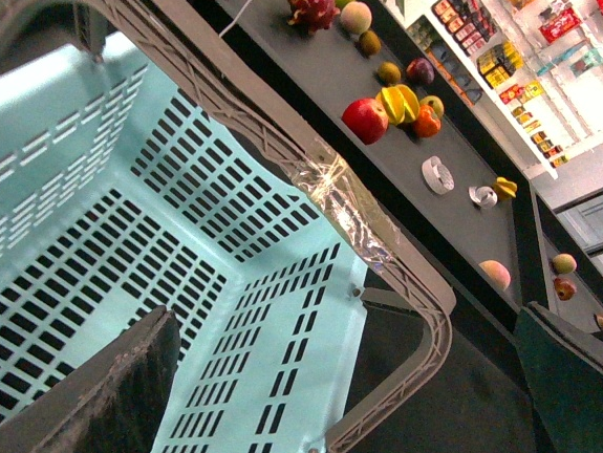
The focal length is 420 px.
Compare the depth of pixel (x=282, y=340) and pixel (x=300, y=219); which is closer to the camera?
pixel (x=282, y=340)
Which one is closer to the lens, pixel (x=304, y=49) or pixel (x=134, y=25), in this image?
pixel (x=134, y=25)
Ranking pixel (x=172, y=237) and pixel (x=590, y=439) by distance from the camera, which comes out farther?
pixel (x=172, y=237)
distance camera pixel (x=567, y=331)
Give it in cm. Leave out the unit.
8.7
Please estimate how far pixel (x=304, y=49) lies from pixel (x=590, y=439). Give it in cm. Leave out the unit.
100.3
How far do you reckon pixel (x=567, y=331) is from pixel (x=172, y=237)? Give it in cm. Leave out the unit.
46.2
